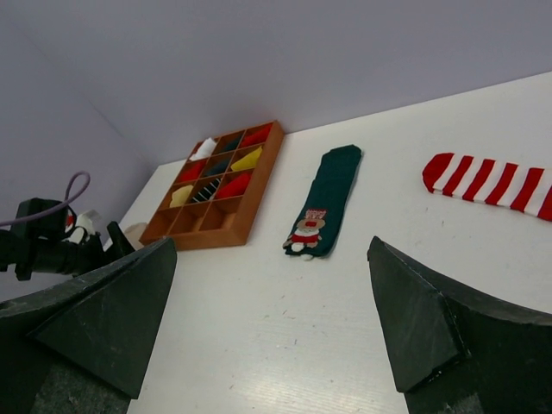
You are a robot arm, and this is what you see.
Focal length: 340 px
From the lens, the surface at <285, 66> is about 730 mm away.
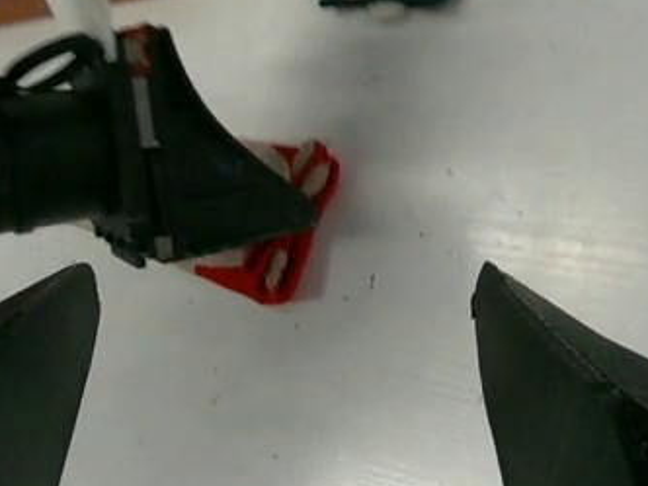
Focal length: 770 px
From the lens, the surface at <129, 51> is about 298 mm away.
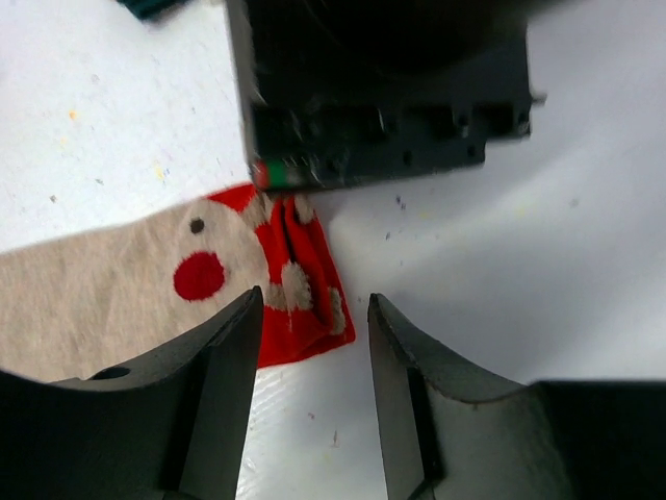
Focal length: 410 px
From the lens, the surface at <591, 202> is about 173 mm away.
